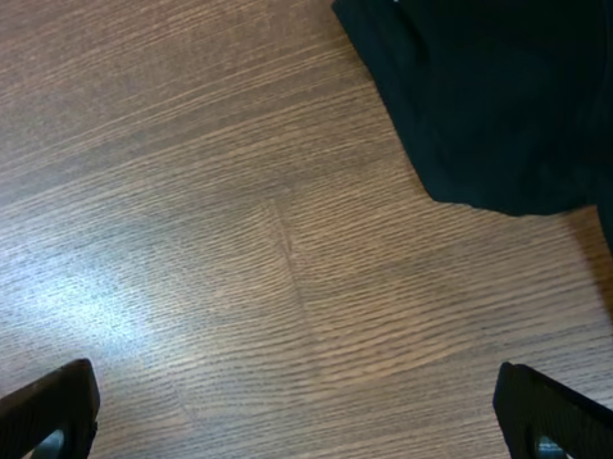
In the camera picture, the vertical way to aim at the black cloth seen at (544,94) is up.
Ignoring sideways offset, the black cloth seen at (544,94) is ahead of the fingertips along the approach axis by 12 cm.
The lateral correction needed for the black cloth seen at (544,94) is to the right.
